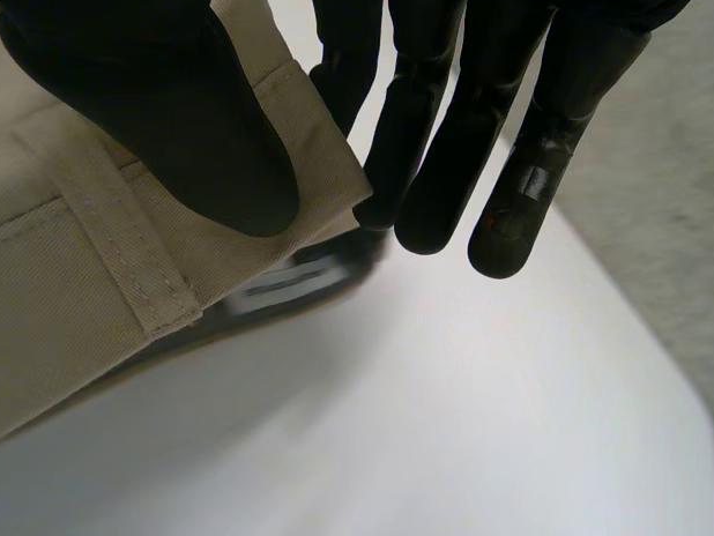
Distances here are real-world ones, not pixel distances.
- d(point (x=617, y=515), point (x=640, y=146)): 42.0 cm
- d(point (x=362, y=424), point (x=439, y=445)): 5.4 cm
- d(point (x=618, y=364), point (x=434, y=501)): 32.9 cm
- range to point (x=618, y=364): 46.3 cm
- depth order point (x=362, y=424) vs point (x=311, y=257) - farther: point (x=311, y=257)
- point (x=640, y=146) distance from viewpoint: 54.2 cm
